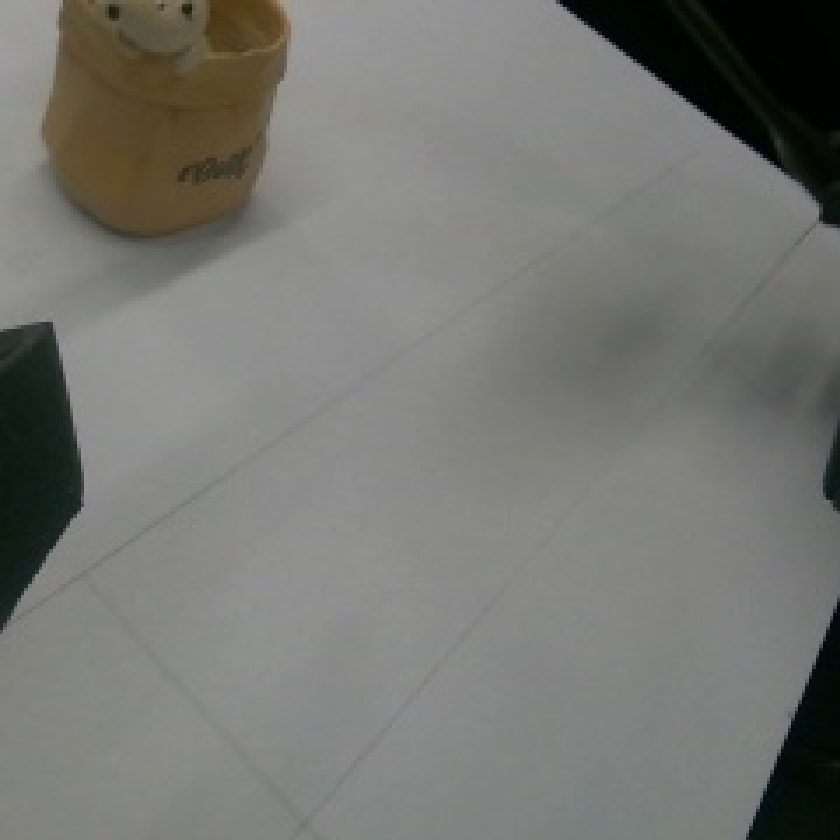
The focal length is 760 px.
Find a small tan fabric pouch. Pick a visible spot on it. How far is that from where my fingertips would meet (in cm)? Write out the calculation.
Where the fingertips would meet: pixel (439, 387), depth ≈ 10.8 cm
Small tan fabric pouch: pixel (173, 117), depth ≈ 26.1 cm
Ahead = object depth - fingertip depth = 26.1 - 10.8 = 15.3 cm
Right of the fingertips ≈ -8.5 cm
Down from the fingertips ≈ -10.0 cm
Distance = √(ahead² + right² + down²) = √(15.3² + (-8.5)² + (-10.0)²) = 20.2 cm
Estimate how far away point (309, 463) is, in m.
0.267
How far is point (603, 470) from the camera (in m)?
0.317
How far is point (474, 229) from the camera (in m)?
0.382
